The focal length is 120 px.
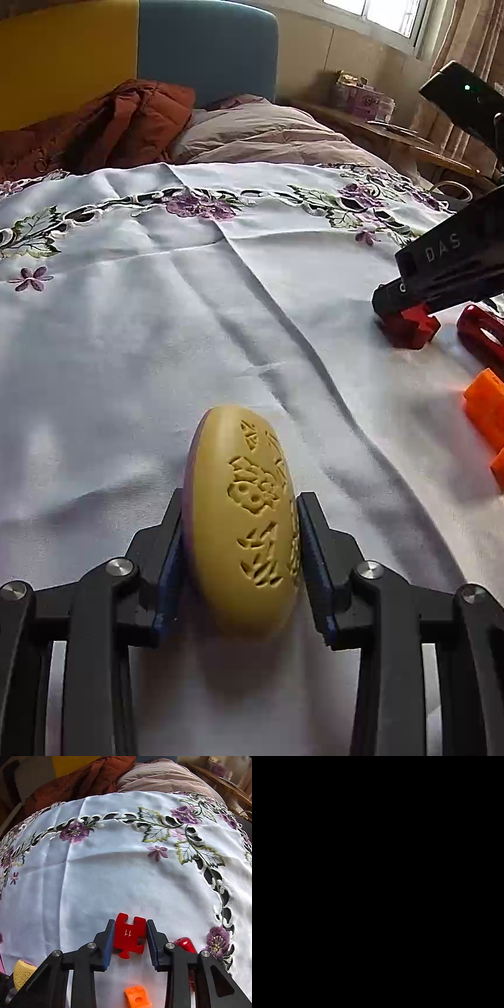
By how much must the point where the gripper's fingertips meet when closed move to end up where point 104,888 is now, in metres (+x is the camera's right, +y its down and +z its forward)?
(-0.032, -0.039, 0.018)

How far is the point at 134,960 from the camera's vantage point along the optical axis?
0.110 meters

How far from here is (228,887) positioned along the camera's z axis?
5.17 inches

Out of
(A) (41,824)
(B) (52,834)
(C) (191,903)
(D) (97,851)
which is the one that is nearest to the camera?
(C) (191,903)

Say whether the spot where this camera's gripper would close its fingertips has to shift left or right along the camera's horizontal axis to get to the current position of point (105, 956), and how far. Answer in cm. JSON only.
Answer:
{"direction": "left", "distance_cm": 2.0}

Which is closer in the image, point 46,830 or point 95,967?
point 95,967

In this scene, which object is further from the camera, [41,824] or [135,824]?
[41,824]

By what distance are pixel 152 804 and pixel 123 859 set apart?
0.148 meters

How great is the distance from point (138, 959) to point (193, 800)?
1.144ft

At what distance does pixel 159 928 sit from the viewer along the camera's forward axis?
0.403 feet

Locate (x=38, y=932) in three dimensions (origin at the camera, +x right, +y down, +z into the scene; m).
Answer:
(-0.126, 0.067, 0.124)

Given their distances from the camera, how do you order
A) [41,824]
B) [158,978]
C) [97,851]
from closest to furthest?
[158,978]
[97,851]
[41,824]

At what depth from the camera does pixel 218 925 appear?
11.3 centimetres

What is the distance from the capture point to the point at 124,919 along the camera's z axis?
11.6 centimetres

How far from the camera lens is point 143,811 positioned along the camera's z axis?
0.194m

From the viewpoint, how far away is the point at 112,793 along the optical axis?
23.0cm

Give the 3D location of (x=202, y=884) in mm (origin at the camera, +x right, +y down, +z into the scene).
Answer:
(103, 2, 137)

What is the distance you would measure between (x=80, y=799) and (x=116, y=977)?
552 millimetres

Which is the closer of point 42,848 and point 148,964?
point 148,964

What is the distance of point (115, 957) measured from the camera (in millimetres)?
112

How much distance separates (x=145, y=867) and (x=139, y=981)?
13.9cm

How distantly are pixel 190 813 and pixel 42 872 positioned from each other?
294 millimetres

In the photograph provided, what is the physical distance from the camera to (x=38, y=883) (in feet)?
0.497

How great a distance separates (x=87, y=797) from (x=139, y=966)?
345 millimetres

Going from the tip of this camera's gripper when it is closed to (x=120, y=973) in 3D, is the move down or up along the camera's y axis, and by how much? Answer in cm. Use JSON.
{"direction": "down", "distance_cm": 5.4}

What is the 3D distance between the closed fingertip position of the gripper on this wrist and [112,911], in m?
0.026

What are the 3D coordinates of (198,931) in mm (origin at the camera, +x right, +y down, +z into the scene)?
(88, 59, 115)
